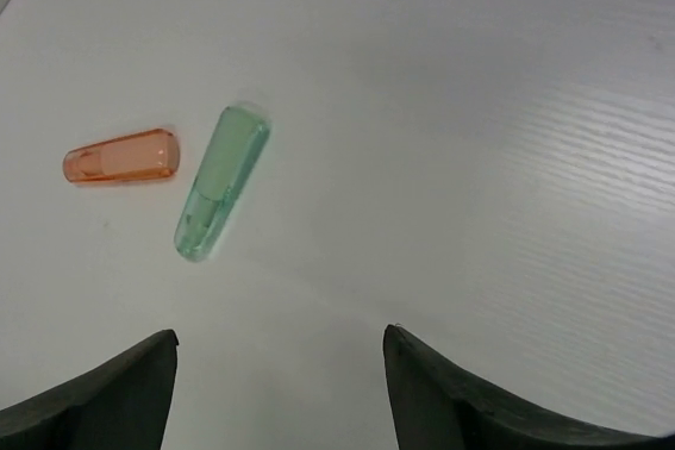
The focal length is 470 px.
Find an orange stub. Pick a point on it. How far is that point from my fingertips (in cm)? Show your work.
Where the fingertips would meet: pixel (279, 339), depth ≈ 14.9 cm
Orange stub: pixel (147, 155), depth ≈ 26.3 cm
Ahead = object depth - fingertip depth = 26.3 - 14.9 = 11.4 cm
Right of the fingertips ≈ -7.8 cm
Down from the fingertips ≈ -8.8 cm
Straight-line distance = sqrt(ahead^2 + right^2 + down^2) = sqrt(11.4^2 + (-7.8)^2 + (-8.8)^2) = 16.4 cm
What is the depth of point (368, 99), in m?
0.22
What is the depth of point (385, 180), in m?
0.22
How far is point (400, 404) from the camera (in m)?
0.13
